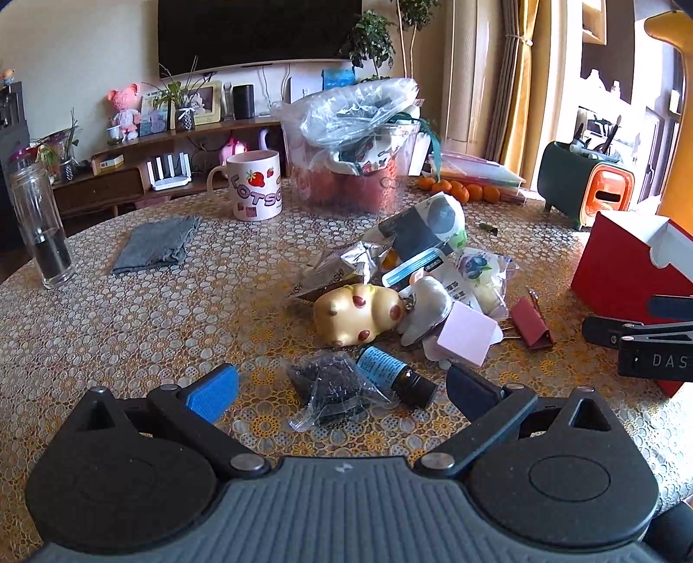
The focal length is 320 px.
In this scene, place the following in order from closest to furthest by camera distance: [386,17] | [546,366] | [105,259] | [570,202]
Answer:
[546,366], [105,259], [570,202], [386,17]

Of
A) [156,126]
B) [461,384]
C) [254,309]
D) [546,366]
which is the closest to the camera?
[461,384]

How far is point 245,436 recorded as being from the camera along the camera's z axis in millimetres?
197

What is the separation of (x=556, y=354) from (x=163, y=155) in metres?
2.02

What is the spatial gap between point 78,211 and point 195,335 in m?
2.00

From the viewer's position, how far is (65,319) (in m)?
0.28

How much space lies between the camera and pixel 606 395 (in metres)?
0.21

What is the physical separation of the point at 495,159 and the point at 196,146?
1.73 metres

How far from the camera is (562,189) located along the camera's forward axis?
492mm

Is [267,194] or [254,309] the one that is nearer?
[254,309]

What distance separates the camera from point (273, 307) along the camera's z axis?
0.31 metres

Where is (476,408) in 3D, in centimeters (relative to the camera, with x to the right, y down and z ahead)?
(4.8, 4.3, 10.4)

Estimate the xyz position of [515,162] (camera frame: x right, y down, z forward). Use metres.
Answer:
(0.952, -0.695, 1.508)

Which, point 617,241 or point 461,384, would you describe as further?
point 617,241

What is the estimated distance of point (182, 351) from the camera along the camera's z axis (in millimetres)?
258

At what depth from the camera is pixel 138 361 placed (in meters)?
0.24

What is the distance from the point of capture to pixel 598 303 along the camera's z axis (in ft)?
0.97

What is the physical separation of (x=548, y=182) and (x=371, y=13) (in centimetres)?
147.1

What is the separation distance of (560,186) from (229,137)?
1741 millimetres

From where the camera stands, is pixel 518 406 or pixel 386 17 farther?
pixel 386 17

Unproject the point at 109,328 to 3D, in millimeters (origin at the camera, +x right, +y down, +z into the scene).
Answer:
(-244, 41, 275)

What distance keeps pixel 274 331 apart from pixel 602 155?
643 mm

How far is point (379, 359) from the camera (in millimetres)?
226
